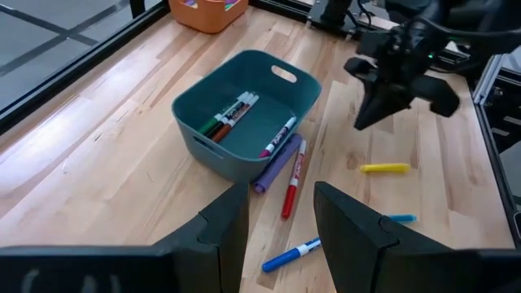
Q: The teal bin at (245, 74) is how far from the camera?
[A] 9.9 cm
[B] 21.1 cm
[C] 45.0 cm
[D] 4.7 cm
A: [C] 45.0 cm
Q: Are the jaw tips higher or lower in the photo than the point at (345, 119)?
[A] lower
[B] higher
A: [A] lower
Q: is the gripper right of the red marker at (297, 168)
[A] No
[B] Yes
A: [A] No
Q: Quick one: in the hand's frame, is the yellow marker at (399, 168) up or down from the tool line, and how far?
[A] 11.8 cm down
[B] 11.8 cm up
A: [A] 11.8 cm down
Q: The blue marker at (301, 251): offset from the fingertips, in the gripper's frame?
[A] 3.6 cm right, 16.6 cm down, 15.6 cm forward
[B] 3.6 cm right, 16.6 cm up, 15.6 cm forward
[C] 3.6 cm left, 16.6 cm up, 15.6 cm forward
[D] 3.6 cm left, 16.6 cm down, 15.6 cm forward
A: [A] 3.6 cm right, 16.6 cm down, 15.6 cm forward
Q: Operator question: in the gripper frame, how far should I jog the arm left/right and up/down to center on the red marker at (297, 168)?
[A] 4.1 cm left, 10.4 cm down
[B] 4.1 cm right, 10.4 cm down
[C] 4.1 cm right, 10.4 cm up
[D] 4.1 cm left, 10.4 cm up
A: [B] 4.1 cm right, 10.4 cm down
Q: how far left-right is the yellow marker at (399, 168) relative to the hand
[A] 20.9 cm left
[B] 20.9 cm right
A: [B] 20.9 cm right
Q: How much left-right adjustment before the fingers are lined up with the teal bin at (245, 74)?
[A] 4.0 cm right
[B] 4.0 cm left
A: [B] 4.0 cm left
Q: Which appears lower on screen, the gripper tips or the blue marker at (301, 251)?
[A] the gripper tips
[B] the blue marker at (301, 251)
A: [B] the blue marker at (301, 251)
